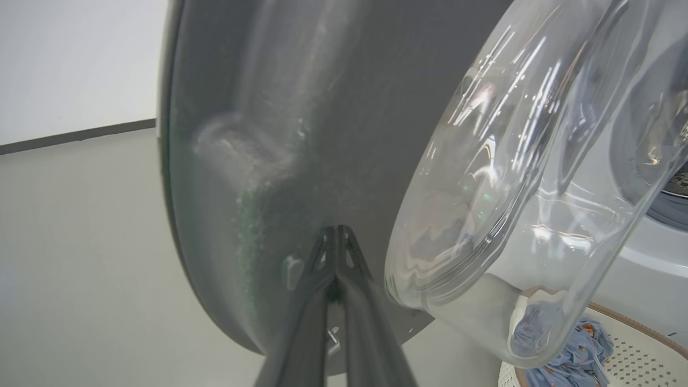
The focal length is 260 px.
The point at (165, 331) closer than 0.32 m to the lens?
no
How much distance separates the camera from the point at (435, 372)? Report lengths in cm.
48.0 cm
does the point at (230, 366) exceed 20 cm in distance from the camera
yes
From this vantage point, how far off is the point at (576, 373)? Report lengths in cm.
38.3 cm
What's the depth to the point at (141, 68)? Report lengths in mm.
1054 mm
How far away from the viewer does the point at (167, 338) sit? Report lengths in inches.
20.6 in
